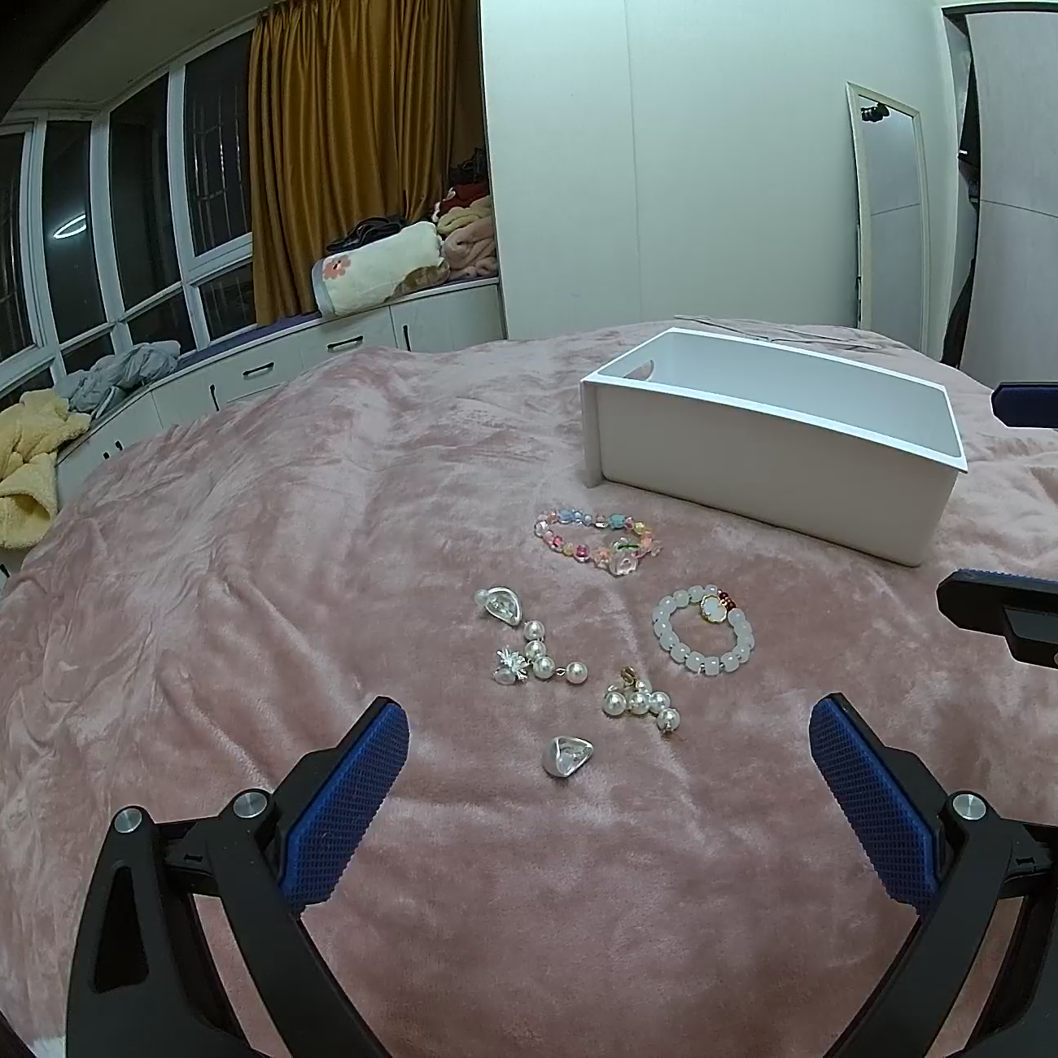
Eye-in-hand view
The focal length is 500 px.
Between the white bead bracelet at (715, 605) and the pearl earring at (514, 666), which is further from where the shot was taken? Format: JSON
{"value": "white bead bracelet"}
